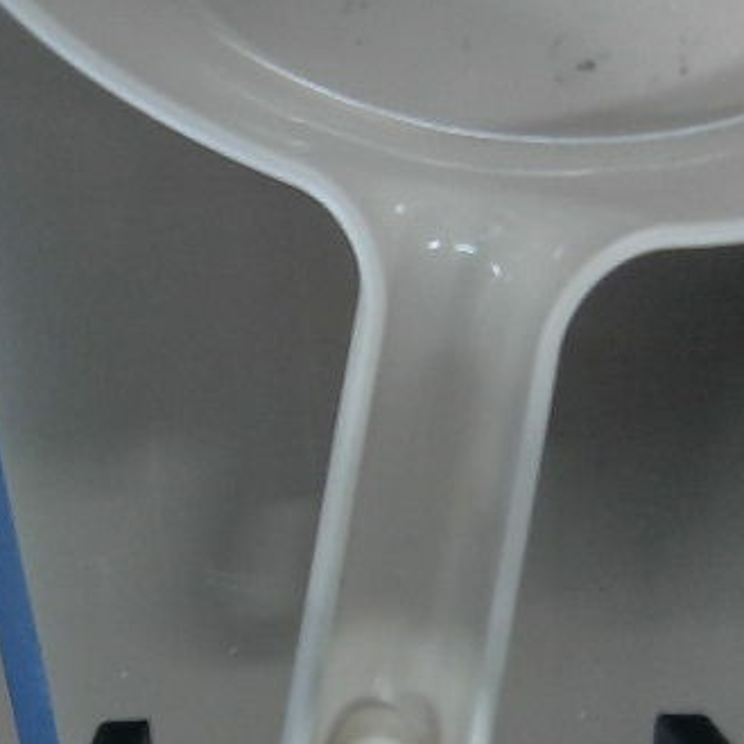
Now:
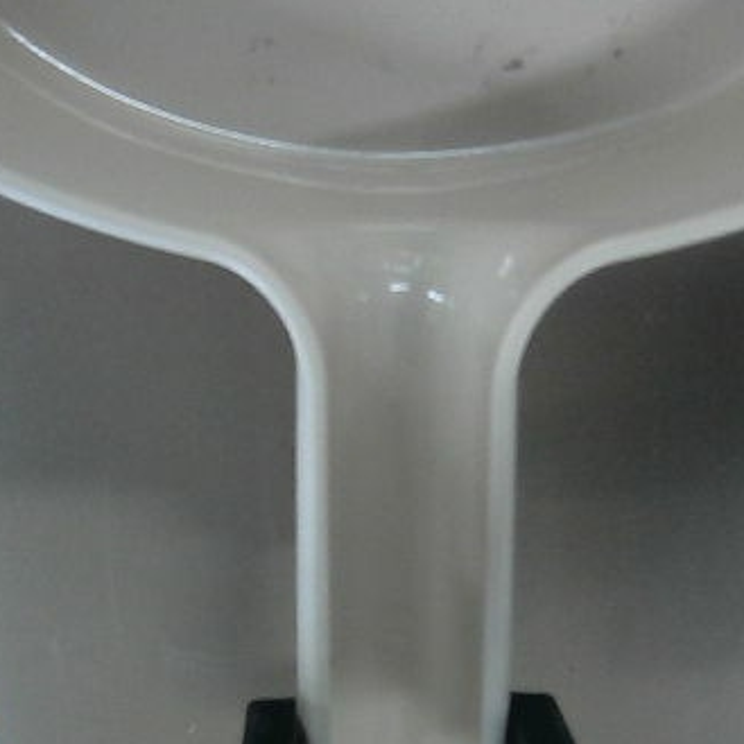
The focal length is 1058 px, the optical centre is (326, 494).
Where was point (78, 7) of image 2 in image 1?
out of view
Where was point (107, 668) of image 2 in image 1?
[153, 589]
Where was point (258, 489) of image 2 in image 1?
[301, 412]
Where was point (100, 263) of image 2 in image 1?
[152, 190]
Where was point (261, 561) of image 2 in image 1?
[303, 484]
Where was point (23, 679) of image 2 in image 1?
[73, 601]
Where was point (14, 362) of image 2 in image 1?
[68, 288]
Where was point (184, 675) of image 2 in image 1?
[227, 596]
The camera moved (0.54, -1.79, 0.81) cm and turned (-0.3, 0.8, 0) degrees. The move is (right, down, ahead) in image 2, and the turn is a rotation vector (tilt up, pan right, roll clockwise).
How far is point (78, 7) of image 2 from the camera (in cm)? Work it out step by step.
Match in image 1: out of view, so can't triangulate
Depth by eye ≈ 18.1 cm
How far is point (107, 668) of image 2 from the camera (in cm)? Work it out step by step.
Match in image 1: (153, 589)
Lens distortion: small
With the camera's turn undone = (153, 589) rotated by (0.3, -0.8, 0) degrees = (138, 584)
Disparity in y = 584 − 668 = -84 px
Pixels from centre = 584 − 494 = 90 px
Depth = (focal length × move down − pixels from centre × move ahead) / disparity = (1058 × (-1.79) − 90 × 0.81) / (-84) = (-1893.82 − 72.9) / (-84) = -1966.72 / (-84) = 23.4 cm
